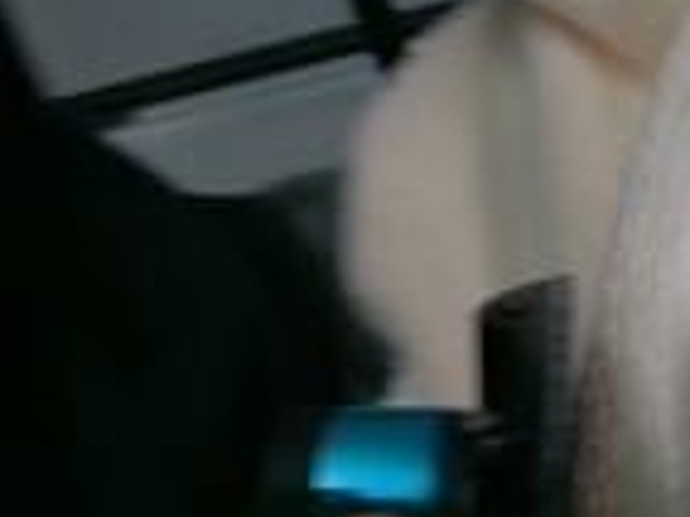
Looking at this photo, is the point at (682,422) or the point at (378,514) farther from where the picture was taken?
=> That's the point at (682,422).
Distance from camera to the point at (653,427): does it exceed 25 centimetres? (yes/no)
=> no
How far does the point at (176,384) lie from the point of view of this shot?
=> Roughly 31.8 centimetres from the viewpoint.
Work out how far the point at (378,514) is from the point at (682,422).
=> roughly 5.7 centimetres
